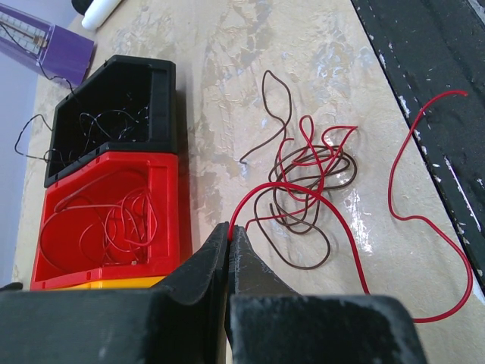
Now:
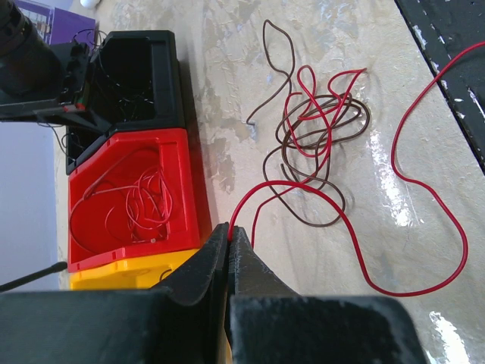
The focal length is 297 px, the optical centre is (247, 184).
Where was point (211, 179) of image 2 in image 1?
[197, 211]
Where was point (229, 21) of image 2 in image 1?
[230, 64]
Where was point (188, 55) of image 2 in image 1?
[186, 89]
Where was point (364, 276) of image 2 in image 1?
hidden
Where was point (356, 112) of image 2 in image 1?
[345, 164]
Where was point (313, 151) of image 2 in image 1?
[303, 195]
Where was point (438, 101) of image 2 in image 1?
[418, 164]
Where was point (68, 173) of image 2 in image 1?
[47, 186]
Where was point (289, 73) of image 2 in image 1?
[285, 120]
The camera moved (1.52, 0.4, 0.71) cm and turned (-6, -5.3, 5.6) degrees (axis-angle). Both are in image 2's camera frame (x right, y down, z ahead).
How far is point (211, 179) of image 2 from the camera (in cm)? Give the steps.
Same point in image 1: (197, 211)
Lens distortion: small
Without the rotation = (197, 211) rotated by (6, 5.3, -5.6) degrees = (226, 183)
Parallax in x = 226 - 211 = 15 px
Pixels from centre = 226 - 247 = -21 px
Depth = (focal length * move right - pixels from centre * move ahead) / parallax = (297 * 1.52 - (-21) * 0.71) / 15 = (451.44 - (-14.91)) / 15 = 466.35 / 15 = 31.1 cm
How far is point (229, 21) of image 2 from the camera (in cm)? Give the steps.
Same point in image 1: (230, 64)
Lens distortion: small
Without the rotation = (230, 64) rotated by (6, 5.3, -5.6) degrees = (244, 28)
Parallax in x = 244 - 229 = 15 px
Pixels from centre = 244 - 247 = -3 px
Depth = (focal length * move right - pixels from centre * move ahead) / parallax = (297 * 1.52 - (-3) * 0.71) / 15 = (451.44 - (-2.13)) / 15 = 453.57 / 15 = 30.2 cm
